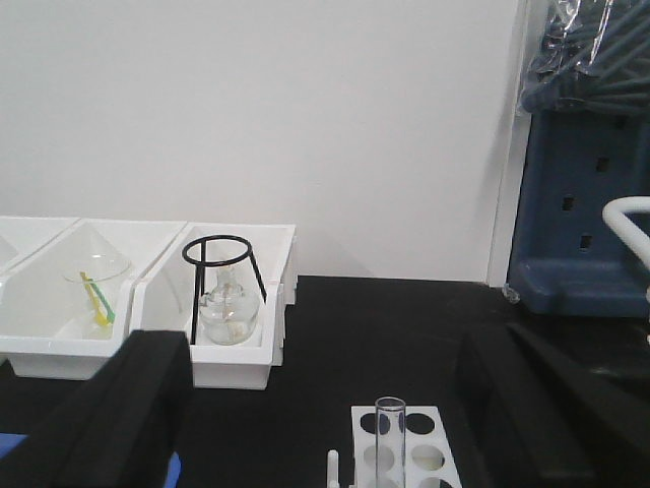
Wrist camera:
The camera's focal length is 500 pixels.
Okay, the point at (460, 338) versus the point at (72, 203): which one's closer to the camera?
The point at (460, 338)
how far away is the round flask near (226, 316) from the camera in this shot
No need to be exact.
61 cm
Estimate how far the round flask near (226, 316) lies from the point at (534, 199) in the physical scene. No need to be exact.
45 cm
What depth does the camera see the point at (36, 319) at? No need to be exact.
61 cm
Camera-to-point at (154, 176) range? No need to be exact.
77 cm
What's the depth of the point at (152, 437) in this frame? No need to be exact.
9 cm
